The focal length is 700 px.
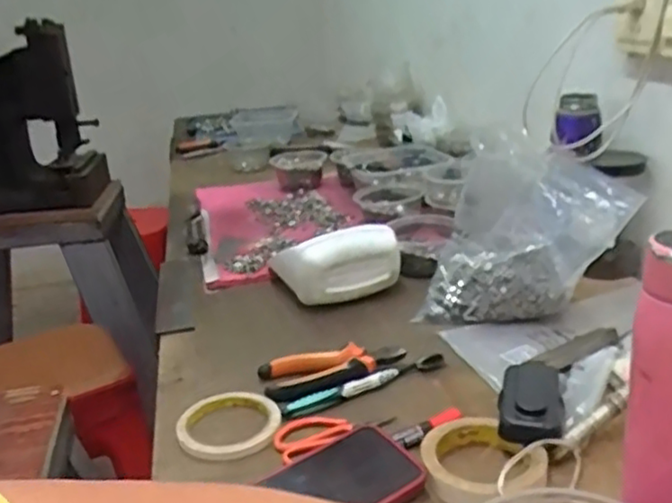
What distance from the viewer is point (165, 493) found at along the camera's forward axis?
1.022 ft

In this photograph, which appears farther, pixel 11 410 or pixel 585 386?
pixel 11 410

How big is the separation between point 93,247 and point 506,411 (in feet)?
3.853

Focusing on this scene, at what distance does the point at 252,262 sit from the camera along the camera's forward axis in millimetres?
991

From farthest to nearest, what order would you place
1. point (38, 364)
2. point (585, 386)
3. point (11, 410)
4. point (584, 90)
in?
point (38, 364) → point (584, 90) → point (11, 410) → point (585, 386)

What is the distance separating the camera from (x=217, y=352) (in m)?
0.782

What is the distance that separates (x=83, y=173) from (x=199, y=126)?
1.546ft

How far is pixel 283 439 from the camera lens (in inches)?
25.02

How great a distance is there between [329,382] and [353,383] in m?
0.025

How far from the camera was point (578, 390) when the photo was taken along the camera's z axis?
0.673 metres

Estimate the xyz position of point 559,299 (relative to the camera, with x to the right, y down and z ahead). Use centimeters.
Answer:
(24.7, 5.3, 78.8)

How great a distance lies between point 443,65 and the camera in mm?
1571

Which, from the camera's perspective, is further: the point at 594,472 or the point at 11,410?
the point at 11,410

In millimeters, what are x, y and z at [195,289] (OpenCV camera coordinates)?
(-191, 52, 938)

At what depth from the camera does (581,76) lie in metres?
0.938

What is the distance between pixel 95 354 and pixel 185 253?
360mm

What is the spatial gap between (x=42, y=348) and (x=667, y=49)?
3.926 ft

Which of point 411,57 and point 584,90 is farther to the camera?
point 411,57

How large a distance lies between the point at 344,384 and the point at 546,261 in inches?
11.04

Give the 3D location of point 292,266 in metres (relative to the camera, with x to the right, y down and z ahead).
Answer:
(-0.053, 0.018, 0.856)

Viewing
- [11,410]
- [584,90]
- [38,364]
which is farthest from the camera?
[38,364]

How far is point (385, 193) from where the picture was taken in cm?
113.1

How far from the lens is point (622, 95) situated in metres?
0.918
